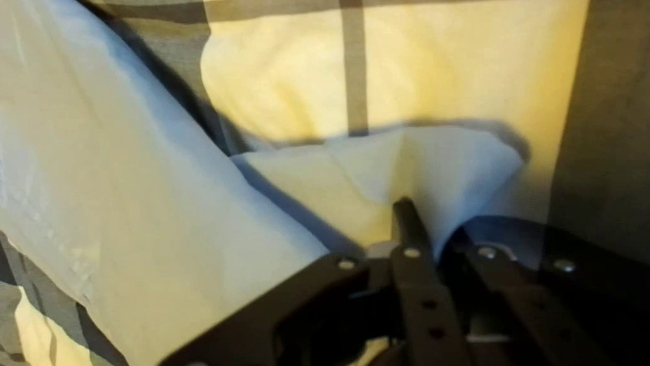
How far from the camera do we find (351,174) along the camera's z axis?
181 millimetres

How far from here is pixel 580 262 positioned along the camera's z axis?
0.118m

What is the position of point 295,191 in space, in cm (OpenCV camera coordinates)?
(-1.2, 0.4, 19.8)

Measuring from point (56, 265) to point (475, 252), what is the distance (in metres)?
0.281

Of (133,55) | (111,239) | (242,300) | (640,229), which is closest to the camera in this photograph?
(640,229)

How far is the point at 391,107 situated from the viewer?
0.177 meters

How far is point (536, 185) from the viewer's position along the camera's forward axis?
15.4 centimetres

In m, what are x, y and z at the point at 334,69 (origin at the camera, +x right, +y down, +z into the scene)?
(0.004, -0.045, 0.183)

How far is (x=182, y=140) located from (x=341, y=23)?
0.292 feet

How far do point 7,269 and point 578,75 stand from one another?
1.649 feet

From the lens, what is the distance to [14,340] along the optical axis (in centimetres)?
46.7

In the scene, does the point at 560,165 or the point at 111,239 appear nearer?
the point at 560,165

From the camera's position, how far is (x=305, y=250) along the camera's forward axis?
18.9 centimetres

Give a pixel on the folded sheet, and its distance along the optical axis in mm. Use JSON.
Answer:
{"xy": [136, 197], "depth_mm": 241}

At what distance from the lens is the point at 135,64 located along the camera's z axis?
0.238m

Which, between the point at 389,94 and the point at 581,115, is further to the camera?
the point at 389,94

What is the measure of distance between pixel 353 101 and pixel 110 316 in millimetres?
194

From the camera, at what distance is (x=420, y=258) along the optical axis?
0.409 feet
